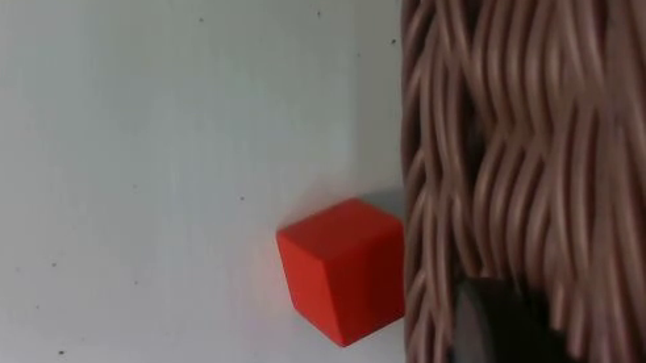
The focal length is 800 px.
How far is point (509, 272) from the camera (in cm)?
13.4
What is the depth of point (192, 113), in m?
0.233
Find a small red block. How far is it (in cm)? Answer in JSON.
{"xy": [342, 268], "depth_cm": 22.8}
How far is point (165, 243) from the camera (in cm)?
23.6
